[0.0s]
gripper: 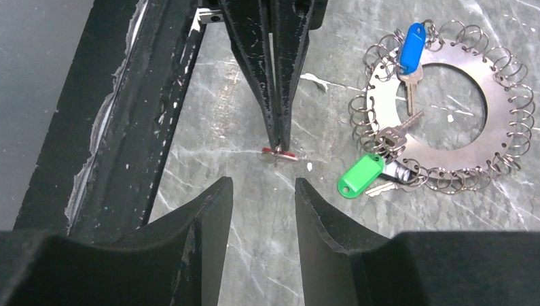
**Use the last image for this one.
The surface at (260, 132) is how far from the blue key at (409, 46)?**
Roughly 16.0 centimetres

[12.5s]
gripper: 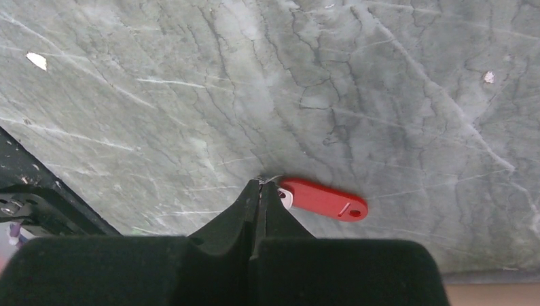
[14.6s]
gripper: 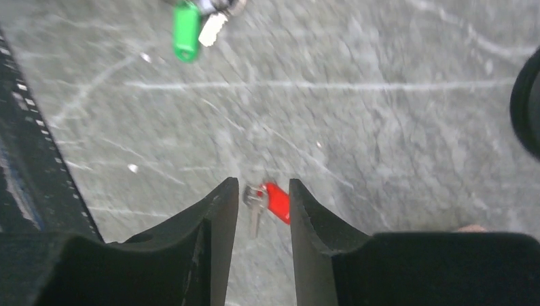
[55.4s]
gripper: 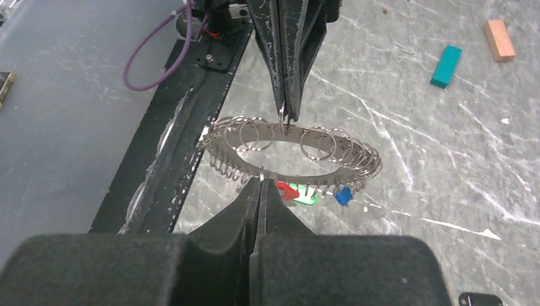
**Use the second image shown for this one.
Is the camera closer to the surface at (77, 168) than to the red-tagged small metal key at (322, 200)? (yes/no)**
No

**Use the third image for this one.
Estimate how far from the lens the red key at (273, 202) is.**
Roughly 26.7 centimetres

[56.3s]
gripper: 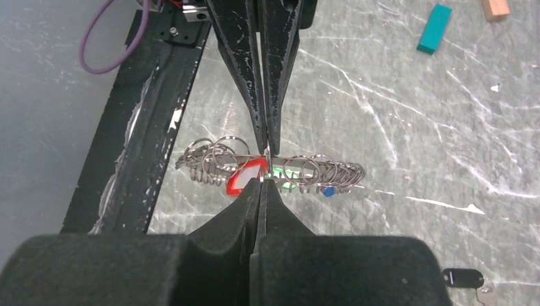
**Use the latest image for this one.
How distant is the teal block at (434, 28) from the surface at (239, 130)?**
Roughly 32.3 centimetres

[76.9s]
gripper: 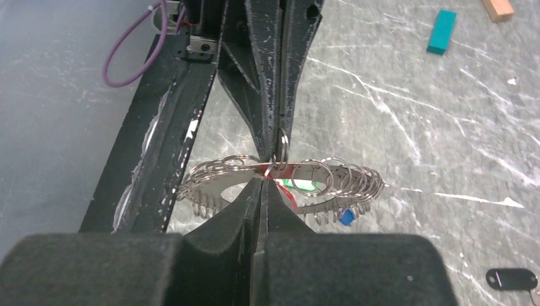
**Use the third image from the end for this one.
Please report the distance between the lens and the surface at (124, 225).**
Roughly 42.6 centimetres

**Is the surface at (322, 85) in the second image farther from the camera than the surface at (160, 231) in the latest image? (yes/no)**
No

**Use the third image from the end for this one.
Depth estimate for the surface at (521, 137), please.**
Roughly 42.9 centimetres

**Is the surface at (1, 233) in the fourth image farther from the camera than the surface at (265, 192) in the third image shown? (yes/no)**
Yes

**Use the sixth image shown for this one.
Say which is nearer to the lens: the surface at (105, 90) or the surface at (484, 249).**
The surface at (484, 249)

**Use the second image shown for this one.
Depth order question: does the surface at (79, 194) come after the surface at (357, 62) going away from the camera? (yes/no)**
Yes

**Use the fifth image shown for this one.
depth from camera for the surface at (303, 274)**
Roughly 3.1 centimetres

